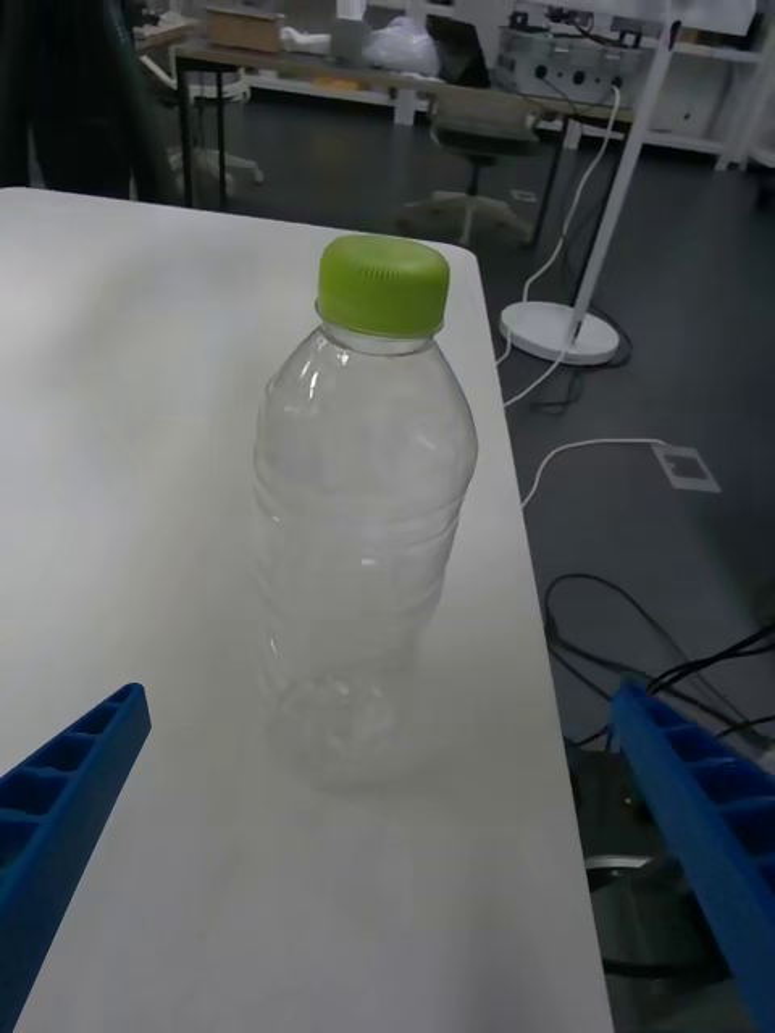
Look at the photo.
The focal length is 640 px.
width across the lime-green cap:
30 millimetres
